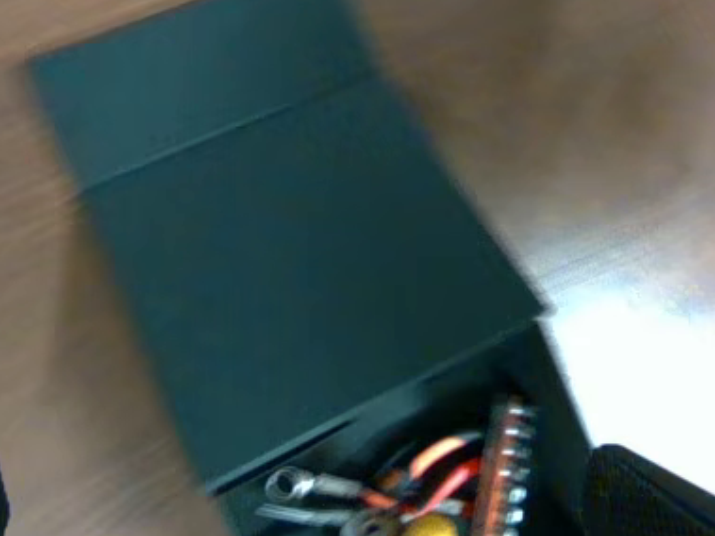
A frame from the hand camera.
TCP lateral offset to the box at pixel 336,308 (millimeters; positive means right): +20
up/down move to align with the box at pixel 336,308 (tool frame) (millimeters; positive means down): +90
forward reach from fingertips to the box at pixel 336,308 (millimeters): 207
